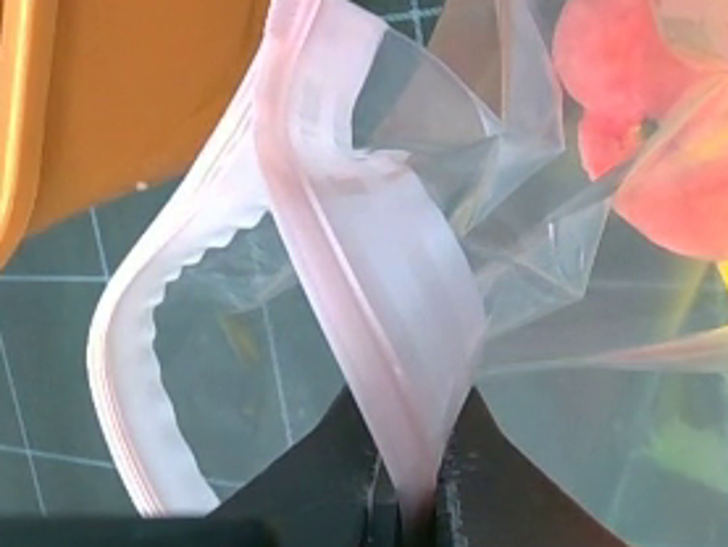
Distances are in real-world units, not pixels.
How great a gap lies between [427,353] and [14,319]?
20.64 inches

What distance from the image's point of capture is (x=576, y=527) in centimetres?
8.3

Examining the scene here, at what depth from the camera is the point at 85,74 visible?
0.966 feet

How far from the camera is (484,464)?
97 mm

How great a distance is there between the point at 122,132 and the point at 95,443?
308mm

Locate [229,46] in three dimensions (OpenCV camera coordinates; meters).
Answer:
(-0.046, -0.078, 0.355)

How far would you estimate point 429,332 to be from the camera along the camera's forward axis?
0.116 meters

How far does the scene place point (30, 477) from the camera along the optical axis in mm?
633

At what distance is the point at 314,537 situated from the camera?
0.258 ft

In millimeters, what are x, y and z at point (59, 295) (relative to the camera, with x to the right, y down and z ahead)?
(-164, 12, 566)

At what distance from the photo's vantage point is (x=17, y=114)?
0.277 metres

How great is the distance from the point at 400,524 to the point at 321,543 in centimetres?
1.1

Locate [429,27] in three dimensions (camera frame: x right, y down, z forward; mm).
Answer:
(25, -94, 390)

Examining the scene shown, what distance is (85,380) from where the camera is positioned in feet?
1.887

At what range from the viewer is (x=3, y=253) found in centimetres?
30.0
